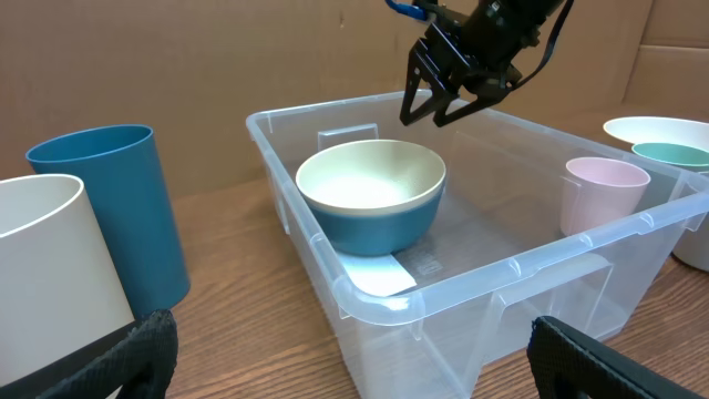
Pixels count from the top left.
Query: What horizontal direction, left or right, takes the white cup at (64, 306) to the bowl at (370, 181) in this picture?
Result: Right.
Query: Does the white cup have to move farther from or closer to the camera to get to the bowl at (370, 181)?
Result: Farther.
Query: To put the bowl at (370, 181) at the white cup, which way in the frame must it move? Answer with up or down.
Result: Down.
